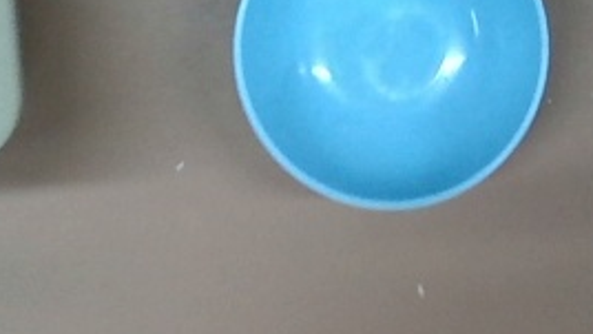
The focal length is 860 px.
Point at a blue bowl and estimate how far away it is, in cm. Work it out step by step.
Position in the image: (390, 23)
Edge pixels: (235, 49), (547, 49)
Span in the image = 547 − 235 = 312 px
Physical span ≈ 13.8 cm
Distance = focal length × physical span / span in the image = 860 × 13.8 / 312 = 38.0 cm
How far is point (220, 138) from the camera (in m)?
0.437
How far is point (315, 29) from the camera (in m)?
0.399
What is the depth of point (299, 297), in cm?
46.3
